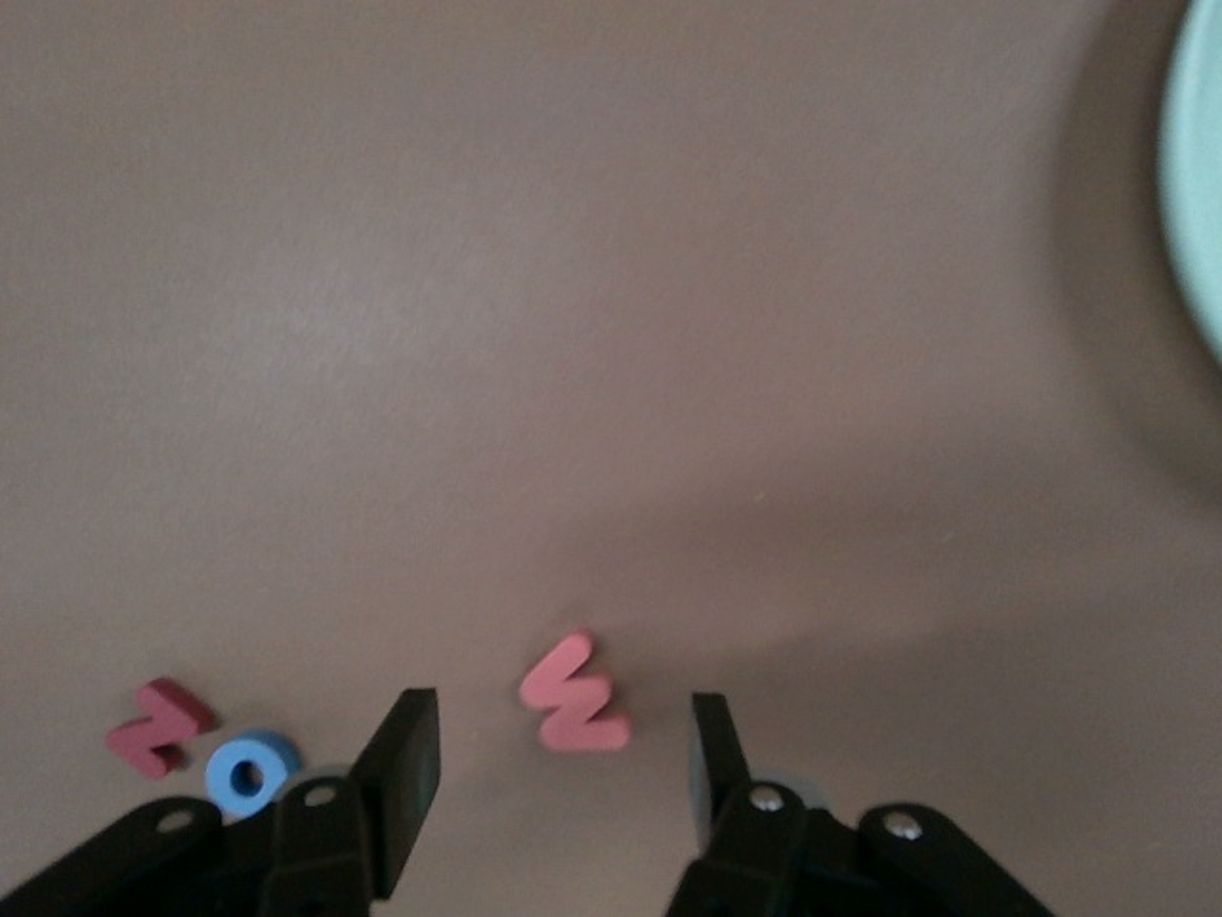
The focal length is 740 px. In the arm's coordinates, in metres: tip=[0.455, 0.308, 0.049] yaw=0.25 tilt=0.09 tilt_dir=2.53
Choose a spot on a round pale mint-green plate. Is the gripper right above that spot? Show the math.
Round pale mint-green plate: at (1190, 157)
Where the gripper would land: (587, 657)
Gap right in the image ≈ 0.157 m
Gap up in the image ≈ 0.134 m
Image right, in the arm's axes = (cos(yaw), sin(yaw)) = (cos(0.25), sin(0.25)) = (0.969, 0.247)
Image up, in the arm's axes = (-sin(yaw), cos(yaw)) = (-0.247, 0.969)
Move = gap right · image right + gap up · image up = 0.157 · (0.969, 0.247) + 0.134 · (-0.247, 0.969) = (0.119, 0.169) m
New position = tip + move = (0.455, 0.308) + (0.119, 0.169) = (0.574, 0.477) m
Length of the move = √(0.119² + 0.169²) = 0.207 m
Lined up (within 0.02 m)? 0.207 ≥ 0.02, so no
